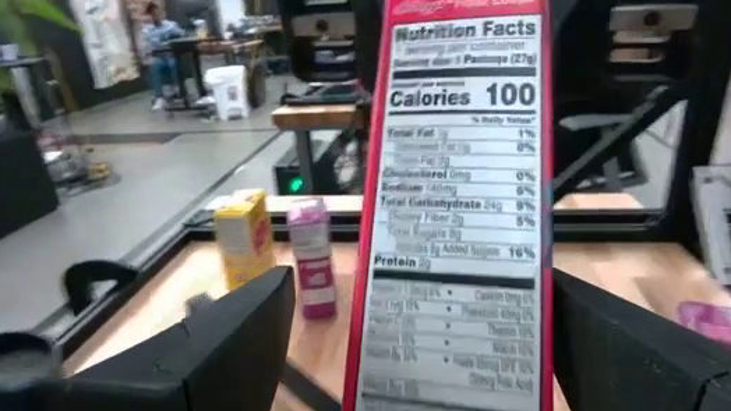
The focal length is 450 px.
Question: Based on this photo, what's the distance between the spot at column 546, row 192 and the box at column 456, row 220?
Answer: 1.9 centimeters

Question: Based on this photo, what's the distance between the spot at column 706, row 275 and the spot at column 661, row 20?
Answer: 50.3 centimeters

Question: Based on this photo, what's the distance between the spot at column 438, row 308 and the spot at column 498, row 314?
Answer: 1.2 centimeters

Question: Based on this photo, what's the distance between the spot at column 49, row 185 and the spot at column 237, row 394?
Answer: 397.5 centimeters

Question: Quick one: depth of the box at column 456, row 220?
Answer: 9.7 centimeters

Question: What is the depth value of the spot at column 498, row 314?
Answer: 9.0 centimeters

